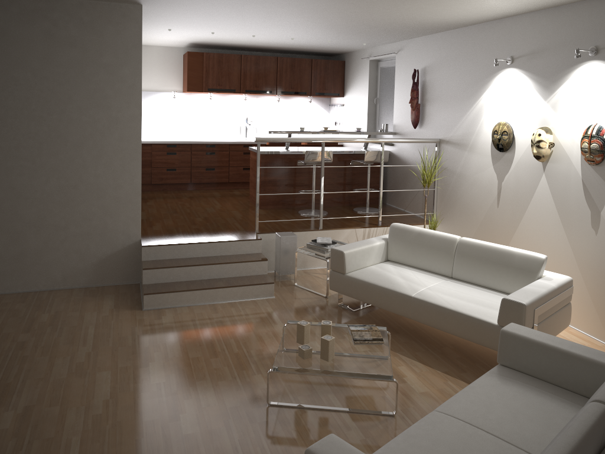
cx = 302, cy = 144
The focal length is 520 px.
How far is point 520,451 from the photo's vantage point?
2203 mm

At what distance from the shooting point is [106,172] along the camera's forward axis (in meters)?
5.11

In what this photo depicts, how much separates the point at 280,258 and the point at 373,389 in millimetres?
2205

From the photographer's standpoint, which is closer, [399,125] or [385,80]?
[399,125]

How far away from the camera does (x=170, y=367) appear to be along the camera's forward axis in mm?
3602

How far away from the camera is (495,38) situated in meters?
5.41

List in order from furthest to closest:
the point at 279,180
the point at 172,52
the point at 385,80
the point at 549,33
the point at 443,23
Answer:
1. the point at 172,52
2. the point at 385,80
3. the point at 279,180
4. the point at 443,23
5. the point at 549,33

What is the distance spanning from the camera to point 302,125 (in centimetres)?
956

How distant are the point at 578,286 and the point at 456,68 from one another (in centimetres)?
270

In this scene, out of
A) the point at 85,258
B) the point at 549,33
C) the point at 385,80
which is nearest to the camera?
the point at 549,33

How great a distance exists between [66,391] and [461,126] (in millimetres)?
4614

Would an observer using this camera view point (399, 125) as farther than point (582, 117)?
Yes

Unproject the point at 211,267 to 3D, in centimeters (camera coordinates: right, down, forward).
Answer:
(-88, 120, 502)

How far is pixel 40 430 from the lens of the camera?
9.45ft

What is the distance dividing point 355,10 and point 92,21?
8.34ft

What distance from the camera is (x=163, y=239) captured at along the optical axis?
208 inches

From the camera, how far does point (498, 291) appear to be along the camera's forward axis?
165 inches

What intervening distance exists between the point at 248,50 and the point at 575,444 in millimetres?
7949

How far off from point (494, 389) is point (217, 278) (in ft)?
9.77

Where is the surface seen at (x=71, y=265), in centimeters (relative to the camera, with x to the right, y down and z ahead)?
(-226, 119, 508)

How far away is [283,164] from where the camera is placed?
23.1 ft

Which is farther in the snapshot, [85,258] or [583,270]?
[85,258]

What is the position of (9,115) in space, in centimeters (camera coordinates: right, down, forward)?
(-272, -27, 480)
